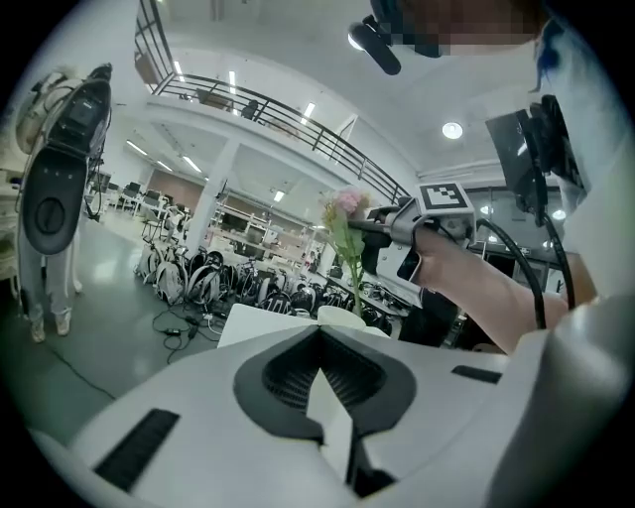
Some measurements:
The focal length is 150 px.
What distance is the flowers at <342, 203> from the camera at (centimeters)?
Looks like 23.5 centimeters.

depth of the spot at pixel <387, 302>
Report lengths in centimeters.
Somewhere near 146.0 centimeters.

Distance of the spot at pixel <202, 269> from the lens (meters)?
That's 1.394 meters.

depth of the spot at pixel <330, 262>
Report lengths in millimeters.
7239 millimeters from the camera.

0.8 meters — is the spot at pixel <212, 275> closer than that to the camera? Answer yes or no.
no

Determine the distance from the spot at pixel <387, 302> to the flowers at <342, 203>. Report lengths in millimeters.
That's roughly 1534 millimeters.

